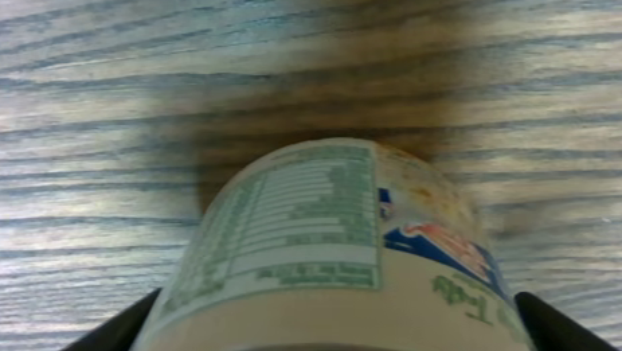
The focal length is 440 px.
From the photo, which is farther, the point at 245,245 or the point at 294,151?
the point at 294,151

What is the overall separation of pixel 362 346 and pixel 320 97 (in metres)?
0.054

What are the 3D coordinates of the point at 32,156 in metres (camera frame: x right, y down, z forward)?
(-0.064, -0.005, 0.106)

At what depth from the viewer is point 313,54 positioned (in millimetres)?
89

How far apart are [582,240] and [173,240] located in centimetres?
10.3

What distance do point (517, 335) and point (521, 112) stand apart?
0.048 m

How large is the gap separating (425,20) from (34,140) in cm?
9.1

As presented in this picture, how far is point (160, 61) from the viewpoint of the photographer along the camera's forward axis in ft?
0.303

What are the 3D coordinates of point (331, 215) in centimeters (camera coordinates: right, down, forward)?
(0.4, 0.7, 7.3)

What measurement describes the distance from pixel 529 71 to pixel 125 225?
0.101 m

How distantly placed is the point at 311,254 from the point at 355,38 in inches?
1.79

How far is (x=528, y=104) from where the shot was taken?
3.54 inches

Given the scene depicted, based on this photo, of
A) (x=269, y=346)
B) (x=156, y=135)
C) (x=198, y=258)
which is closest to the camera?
(x=269, y=346)

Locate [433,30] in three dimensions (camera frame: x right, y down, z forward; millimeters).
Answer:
(25, -29, 85)

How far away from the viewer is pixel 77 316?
0.424 ft

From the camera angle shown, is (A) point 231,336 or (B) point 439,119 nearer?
(A) point 231,336

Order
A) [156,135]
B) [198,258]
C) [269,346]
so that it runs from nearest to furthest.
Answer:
1. [269,346]
2. [198,258]
3. [156,135]

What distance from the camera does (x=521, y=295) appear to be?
0.087 m

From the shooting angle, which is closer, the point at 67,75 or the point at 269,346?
the point at 269,346

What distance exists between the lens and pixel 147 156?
103 millimetres

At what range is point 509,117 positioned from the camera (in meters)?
0.092

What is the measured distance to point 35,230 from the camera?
0.381 feet

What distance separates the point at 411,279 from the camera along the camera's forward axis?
64 millimetres
